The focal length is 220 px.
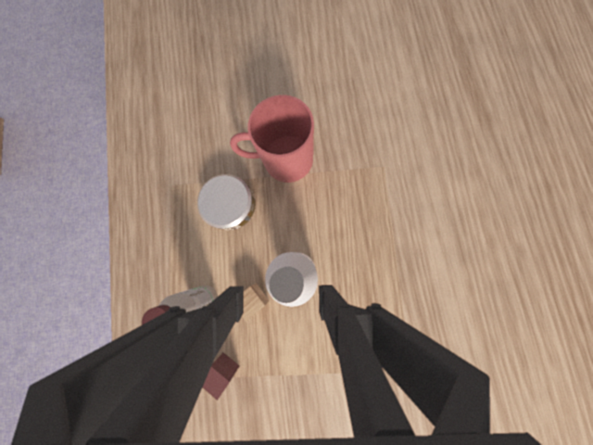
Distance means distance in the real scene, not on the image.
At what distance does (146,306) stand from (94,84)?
68.19 inches

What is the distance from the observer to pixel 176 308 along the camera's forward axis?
0.101m

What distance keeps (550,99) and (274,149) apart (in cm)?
45.5

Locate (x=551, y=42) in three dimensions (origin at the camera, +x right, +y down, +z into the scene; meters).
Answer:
(0.429, -0.303, 0.370)

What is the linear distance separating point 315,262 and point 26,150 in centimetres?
198.7

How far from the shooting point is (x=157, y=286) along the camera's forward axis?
1.169ft

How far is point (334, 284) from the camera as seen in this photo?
338mm

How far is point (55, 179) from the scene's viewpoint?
1.285 meters

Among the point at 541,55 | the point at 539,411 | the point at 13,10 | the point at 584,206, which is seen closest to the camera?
the point at 539,411

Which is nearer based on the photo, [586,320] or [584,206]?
[586,320]

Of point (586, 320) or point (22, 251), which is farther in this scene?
point (22, 251)

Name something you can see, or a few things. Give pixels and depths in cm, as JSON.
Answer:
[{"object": "bottle", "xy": [291, 279], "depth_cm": 18.9}, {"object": "block", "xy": [253, 301], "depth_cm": 31.0}, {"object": "mug", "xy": [280, 136], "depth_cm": 37.1}, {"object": "can", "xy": [226, 202], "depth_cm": 33.2}]

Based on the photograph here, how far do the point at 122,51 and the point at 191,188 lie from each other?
318mm

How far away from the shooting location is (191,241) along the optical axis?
363mm

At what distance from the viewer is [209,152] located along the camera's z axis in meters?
0.383

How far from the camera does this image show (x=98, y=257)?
3.940 ft

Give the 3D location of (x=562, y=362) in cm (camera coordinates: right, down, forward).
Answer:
(36.8, 19.3, 30.4)

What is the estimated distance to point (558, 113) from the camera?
35.3 centimetres
